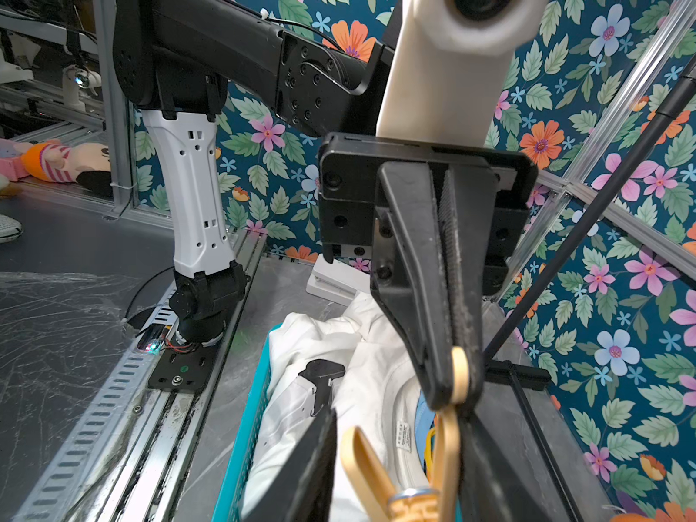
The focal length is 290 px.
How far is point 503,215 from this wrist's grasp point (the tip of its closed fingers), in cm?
9.8

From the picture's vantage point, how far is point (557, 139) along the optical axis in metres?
0.660

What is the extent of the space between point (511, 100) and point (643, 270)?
1.433 ft

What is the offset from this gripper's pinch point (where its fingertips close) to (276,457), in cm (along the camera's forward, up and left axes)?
(24.8, -15.4, 9.0)

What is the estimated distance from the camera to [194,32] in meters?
0.279

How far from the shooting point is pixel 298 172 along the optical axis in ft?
2.358

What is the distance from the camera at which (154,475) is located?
1.298ft

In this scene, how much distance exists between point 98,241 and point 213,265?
0.377 metres

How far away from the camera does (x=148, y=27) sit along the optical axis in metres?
0.306

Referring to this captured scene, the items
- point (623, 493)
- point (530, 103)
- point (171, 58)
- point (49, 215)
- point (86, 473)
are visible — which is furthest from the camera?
point (49, 215)

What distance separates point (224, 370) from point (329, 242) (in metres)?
0.458

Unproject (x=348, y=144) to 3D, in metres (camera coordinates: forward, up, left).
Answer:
(0.122, 0.045, -0.001)

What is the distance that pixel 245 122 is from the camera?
66.4 centimetres

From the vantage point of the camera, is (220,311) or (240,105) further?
(240,105)

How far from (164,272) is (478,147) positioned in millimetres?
671

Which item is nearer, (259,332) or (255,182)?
(259,332)

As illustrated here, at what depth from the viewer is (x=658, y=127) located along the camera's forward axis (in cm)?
34.3

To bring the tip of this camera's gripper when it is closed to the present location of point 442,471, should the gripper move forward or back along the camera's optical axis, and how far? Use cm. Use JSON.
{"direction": "back", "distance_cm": 2.0}

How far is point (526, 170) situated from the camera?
0.122 meters

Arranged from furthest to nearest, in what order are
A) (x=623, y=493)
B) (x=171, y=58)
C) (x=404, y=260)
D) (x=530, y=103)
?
(x=530, y=103), (x=623, y=493), (x=171, y=58), (x=404, y=260)

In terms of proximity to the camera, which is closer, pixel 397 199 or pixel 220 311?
pixel 397 199

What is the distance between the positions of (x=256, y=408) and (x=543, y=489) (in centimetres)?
52.0

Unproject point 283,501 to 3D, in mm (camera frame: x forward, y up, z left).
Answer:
(66, -48, 13)

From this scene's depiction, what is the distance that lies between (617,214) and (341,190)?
29.06 inches

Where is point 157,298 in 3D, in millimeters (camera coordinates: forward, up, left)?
(594, -63, 343)

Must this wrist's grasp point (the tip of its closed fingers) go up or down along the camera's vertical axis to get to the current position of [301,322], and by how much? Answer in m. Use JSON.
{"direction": "down", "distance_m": 0.035}

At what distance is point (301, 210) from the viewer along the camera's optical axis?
0.771m
